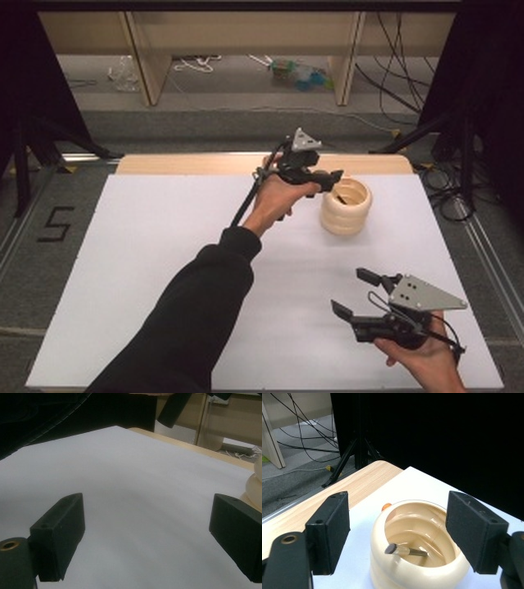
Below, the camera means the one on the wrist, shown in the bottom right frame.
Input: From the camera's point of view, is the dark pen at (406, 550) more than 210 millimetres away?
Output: No.
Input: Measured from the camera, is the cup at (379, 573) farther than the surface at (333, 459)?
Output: No.
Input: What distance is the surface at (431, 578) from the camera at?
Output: 15.2 centimetres.
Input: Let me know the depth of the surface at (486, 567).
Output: 7.6 centimetres.
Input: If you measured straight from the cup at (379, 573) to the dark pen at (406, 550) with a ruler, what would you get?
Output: 4.5 centimetres.
